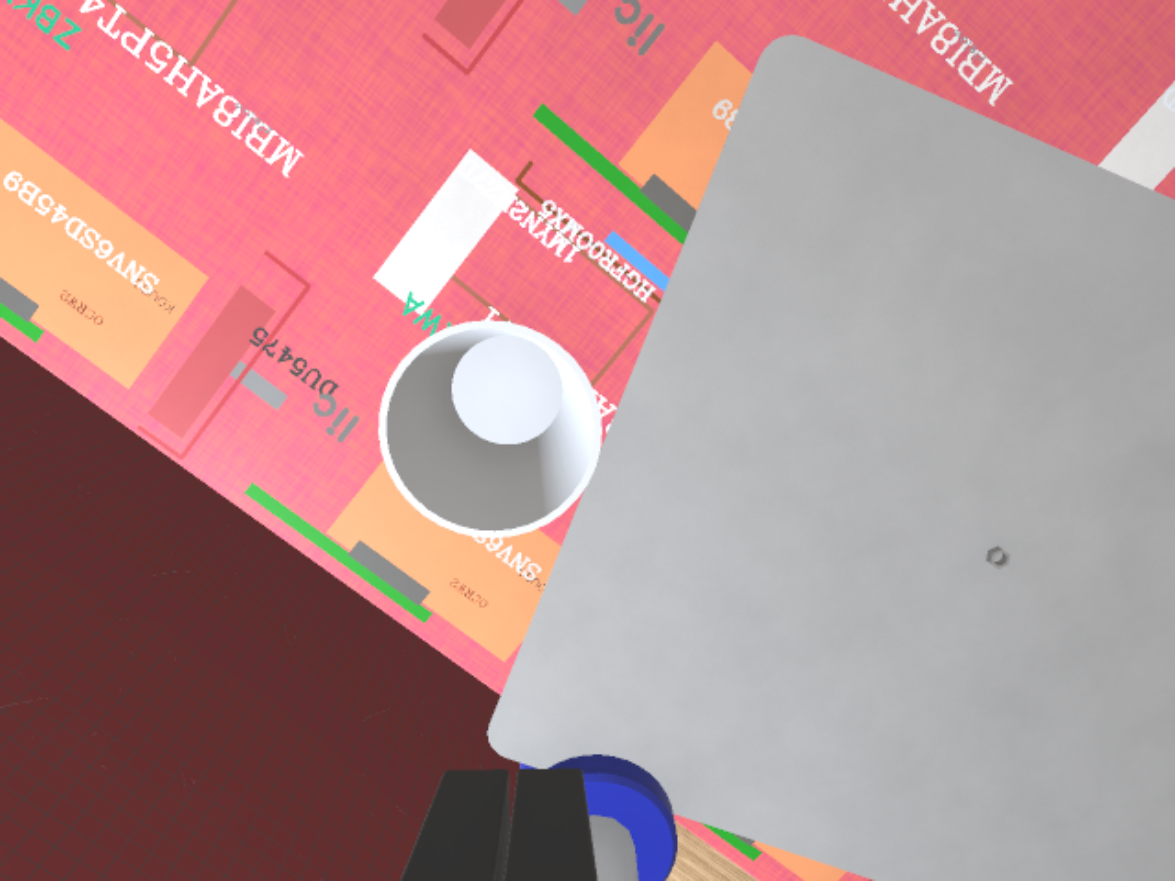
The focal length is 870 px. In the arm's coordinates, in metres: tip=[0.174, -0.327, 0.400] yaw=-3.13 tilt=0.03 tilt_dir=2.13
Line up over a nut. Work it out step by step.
Nut: at (1001, 562)
Where the gripper would land: (554, 399)
Offset right in the picture ~ 0.232 m
Offset up in the picture ~ -0.092 m
Picture right, in the arm's axes = (cos(yaw), sin(yaw)) = (cos(-3.13), sin(-3.13)) = (-1.000, -0.012)
Picture up, in the arm's axes = (-sin(yaw), cos(yaw)) = (0.012, -1.000)
Move = offset right * picture right + offset up * picture up = 0.232 * (-1.000, -0.012) + (-0.092) * (0.012, -1.000) = (-0.233, 0.089) m
Target = tip + move = (0.174, -0.327) + (-0.233, 0.089) = (-0.059, -0.238) m
Distance to move = sqrt((-0.233)**2 + 0.089**2) = 0.249 m
Lined up before the move (within 0.02 m)? 0.249 >= 0.02, so no
